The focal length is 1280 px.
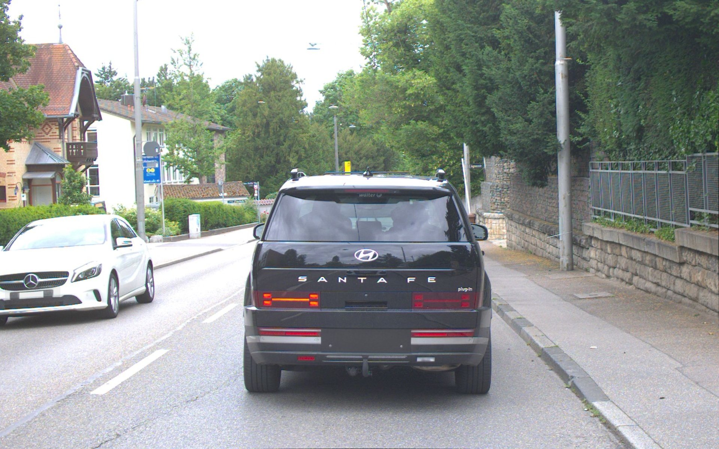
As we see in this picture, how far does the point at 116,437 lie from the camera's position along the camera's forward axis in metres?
8.37

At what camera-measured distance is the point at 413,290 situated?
348 inches

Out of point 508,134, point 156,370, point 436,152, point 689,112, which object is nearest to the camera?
point 156,370

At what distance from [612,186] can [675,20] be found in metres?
7.71

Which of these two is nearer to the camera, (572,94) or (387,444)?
(387,444)

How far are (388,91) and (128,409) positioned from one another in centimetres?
4932

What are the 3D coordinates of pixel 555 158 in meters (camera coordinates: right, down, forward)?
(3.88, -1.19, 25.04)

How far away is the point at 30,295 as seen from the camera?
16.8m

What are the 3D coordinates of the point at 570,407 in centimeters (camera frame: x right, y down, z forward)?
(159, 139, 959)

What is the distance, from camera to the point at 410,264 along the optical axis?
8814 millimetres

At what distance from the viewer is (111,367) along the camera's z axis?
38.2 feet

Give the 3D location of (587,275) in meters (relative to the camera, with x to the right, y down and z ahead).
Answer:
(4.04, 0.96, 22.53)

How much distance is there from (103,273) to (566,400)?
873cm

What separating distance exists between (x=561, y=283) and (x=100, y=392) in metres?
12.4

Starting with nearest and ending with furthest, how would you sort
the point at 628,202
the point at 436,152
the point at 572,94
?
1. the point at 628,202
2. the point at 572,94
3. the point at 436,152

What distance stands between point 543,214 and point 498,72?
5.01m

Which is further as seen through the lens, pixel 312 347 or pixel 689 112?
pixel 689 112

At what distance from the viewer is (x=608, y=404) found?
946cm

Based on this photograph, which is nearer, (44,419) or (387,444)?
(387,444)

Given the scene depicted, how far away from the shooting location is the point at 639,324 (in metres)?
14.2

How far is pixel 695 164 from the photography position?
15.5 meters

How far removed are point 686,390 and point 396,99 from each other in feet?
169

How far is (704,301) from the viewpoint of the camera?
14.7m
